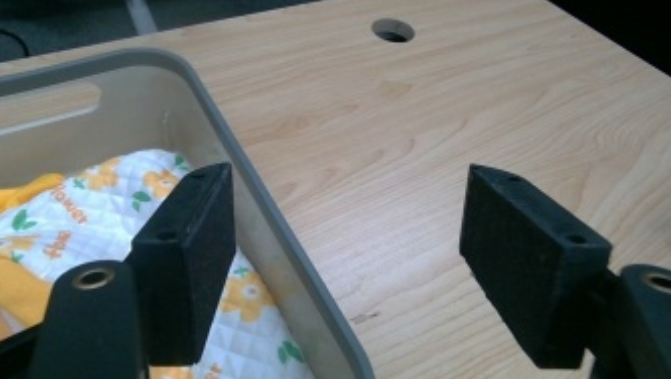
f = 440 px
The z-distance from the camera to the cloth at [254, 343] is 22.0 centimeters.
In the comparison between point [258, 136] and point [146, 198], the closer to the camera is point [146, 198].
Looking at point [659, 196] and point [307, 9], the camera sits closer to point [659, 196].
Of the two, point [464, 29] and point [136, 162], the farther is point [464, 29].
